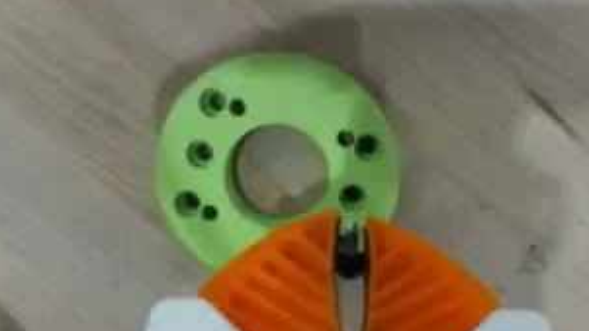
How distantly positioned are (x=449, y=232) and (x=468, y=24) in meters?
0.080

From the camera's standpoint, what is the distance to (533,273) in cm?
27.9

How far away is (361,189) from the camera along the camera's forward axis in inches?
10.23

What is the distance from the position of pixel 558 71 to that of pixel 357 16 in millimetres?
79

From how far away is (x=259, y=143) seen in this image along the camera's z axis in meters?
0.276

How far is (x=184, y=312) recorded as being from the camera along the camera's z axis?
15.6 cm

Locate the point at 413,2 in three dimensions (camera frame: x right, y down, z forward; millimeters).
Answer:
(44, -60, 266)

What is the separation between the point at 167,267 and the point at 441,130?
0.397 ft

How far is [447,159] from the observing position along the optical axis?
10.80 inches

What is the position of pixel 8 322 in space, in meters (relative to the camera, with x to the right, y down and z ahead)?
(-0.116, 0.064, 0.296)

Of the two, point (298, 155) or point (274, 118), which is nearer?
point (274, 118)

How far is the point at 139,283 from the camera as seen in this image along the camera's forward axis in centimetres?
29.0

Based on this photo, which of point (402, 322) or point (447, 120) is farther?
point (447, 120)

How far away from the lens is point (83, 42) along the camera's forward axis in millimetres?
276

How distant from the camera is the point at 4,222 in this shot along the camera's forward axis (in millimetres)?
289

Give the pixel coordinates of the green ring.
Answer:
(265, 167)

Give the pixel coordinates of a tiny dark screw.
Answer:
(351, 251)

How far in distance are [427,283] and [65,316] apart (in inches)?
7.07
